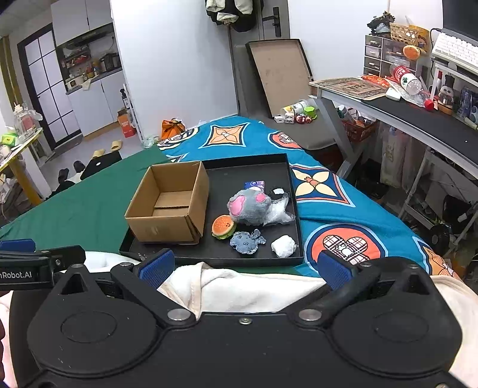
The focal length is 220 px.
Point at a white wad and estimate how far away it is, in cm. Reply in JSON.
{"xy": [284, 245], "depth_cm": 40.8}
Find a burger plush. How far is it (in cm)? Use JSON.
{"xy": [223, 227], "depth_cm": 45.1}
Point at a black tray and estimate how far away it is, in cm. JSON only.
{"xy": [215, 260], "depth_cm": 40.1}
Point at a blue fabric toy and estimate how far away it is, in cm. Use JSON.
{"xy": [246, 241], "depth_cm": 43.3}
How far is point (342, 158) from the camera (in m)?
0.86
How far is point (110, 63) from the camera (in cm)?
202.3
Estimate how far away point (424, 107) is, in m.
0.42
